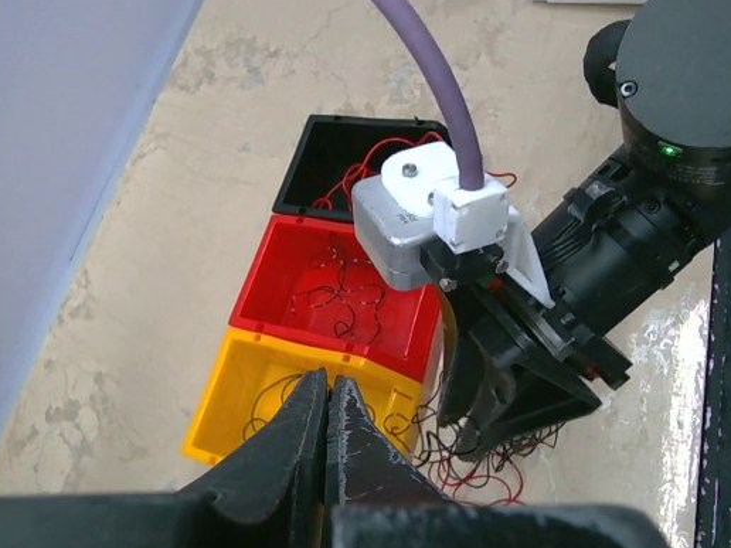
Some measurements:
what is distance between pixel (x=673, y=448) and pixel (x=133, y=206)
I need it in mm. 656
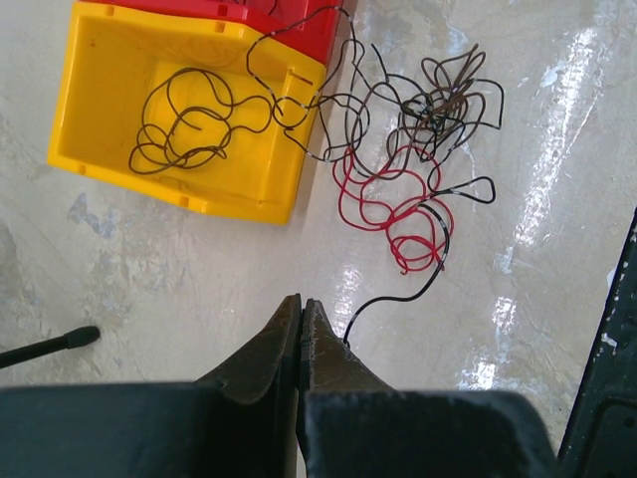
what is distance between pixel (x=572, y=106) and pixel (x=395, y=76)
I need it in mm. 123
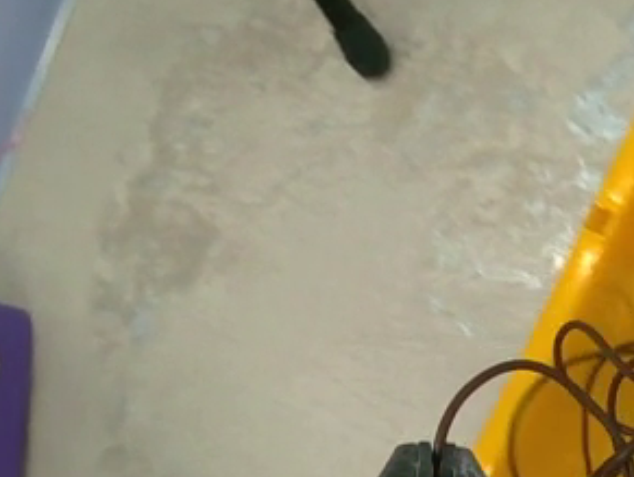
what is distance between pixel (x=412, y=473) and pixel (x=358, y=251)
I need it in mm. 257
